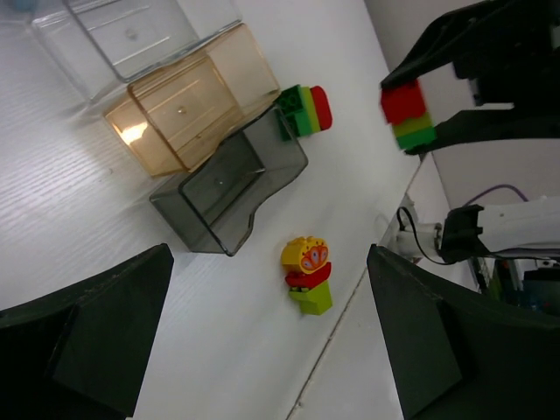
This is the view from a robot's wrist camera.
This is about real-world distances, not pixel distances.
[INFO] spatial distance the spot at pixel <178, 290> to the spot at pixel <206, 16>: 30.8 cm
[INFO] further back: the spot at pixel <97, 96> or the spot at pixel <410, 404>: The spot at pixel <97, 96>
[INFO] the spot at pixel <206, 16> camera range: 39.2 cm
